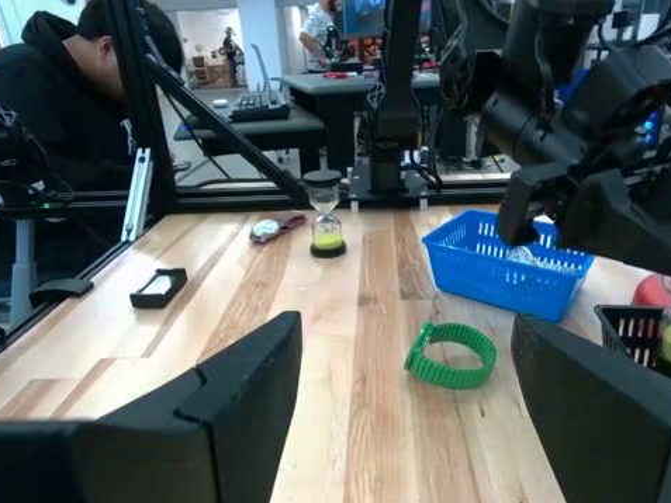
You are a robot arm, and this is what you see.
The surface at (471, 398) appears at a camera distance of 32.7cm.
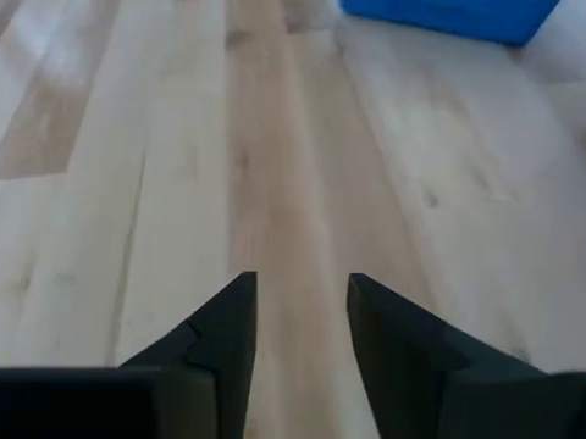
The surface at (346, 240) appears at a camera distance of 17.3cm.
